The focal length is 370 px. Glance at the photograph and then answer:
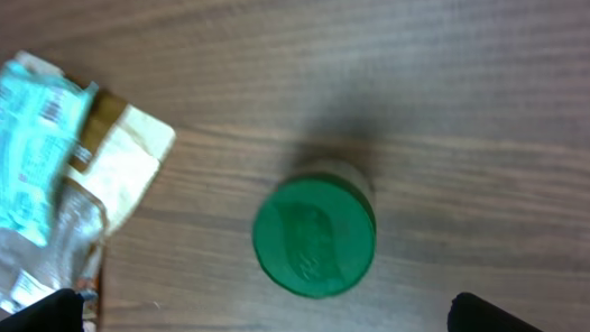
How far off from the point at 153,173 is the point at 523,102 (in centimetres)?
26.5

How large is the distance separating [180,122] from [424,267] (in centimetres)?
21.4

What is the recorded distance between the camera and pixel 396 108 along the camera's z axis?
25.3cm

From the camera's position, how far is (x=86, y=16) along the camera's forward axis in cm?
28.4

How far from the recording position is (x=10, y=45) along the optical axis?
11.86 inches

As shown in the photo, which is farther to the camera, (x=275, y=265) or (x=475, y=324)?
(x=275, y=265)

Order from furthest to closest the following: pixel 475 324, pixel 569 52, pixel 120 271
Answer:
pixel 120 271
pixel 569 52
pixel 475 324

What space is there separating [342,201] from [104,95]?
8.67 inches

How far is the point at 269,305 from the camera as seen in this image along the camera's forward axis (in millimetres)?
293

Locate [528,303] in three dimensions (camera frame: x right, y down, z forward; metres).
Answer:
(0.161, 0.095, 0.256)

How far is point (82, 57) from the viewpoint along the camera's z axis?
11.42 inches

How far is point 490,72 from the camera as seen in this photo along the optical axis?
239mm

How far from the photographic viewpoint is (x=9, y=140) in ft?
0.859

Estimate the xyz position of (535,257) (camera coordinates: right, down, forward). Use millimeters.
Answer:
(162, 62, 251)

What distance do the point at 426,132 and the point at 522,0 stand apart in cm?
9.5

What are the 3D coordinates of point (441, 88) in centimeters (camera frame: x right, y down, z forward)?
(9.6, -5.1, 24.6)

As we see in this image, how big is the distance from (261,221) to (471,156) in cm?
15.1

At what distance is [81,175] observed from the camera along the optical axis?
0.274 metres

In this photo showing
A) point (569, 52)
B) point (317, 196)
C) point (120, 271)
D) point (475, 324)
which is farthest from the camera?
point (120, 271)

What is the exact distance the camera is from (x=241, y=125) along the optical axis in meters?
0.274

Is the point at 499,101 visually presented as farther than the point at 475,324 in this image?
Yes

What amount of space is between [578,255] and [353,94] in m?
0.182

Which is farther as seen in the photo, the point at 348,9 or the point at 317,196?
the point at 348,9
